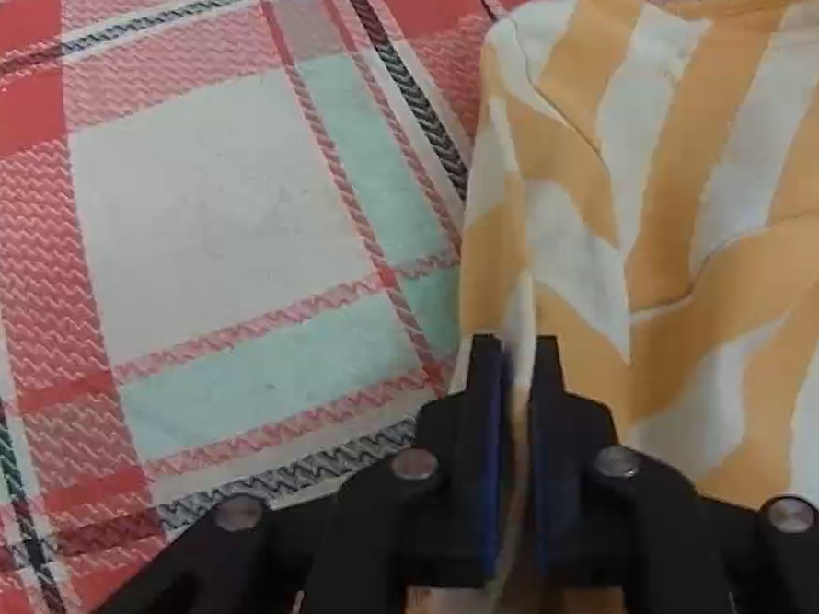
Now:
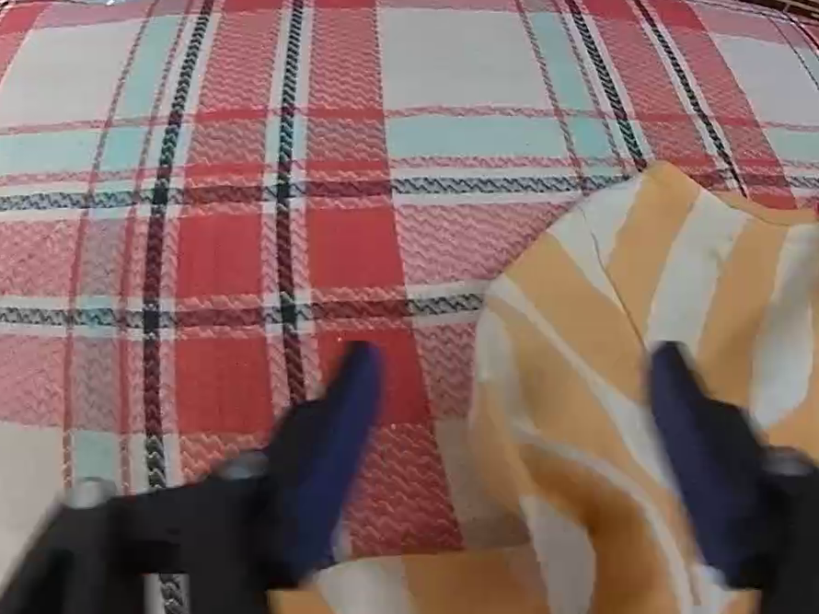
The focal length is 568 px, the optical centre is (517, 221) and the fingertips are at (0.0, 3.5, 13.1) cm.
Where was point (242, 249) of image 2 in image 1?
out of view
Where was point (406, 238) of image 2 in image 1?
[72, 97]
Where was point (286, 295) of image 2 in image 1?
out of view
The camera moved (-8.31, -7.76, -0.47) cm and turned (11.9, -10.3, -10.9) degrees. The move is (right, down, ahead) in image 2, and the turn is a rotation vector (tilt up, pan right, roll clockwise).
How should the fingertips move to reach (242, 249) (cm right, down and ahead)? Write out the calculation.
Match in image 1: out of view, so can't triangulate
Estimated depth ~ 18.5 cm
Right of the camera ~ -9.8 cm
Down from the camera ~ 1.0 cm
Offset = (right, down, depth) - fingertips = (-9.8, 1.0, 18.5) - (0.0, 3.5, 13.1) = (-9.8, -2.5, 5.4) cm
Would the fingertips close on that exact spot? no
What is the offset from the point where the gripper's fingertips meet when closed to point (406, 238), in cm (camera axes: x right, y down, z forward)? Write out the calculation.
Match in image 1: (72, 97)
Lens distortion: too large to triangulate
Estimated depth ~ 20.4 cm
Right of the camera = (x - centre x) * depth / focal length = (406 - 517) * 20.4 / 568 = -4.0 cm
Down from the camera = (y - centre y) * depth / focal length = (238 - 221) * 20.4 / 568 = 0.6 cm
Offset = (right, down, depth) - fingertips = (-4.0, 0.6, 20.4) - (0.0, 3.5, 13.1) = (-4.0, -2.9, 7.3) cm
Would the fingertips close on that exact spot? no
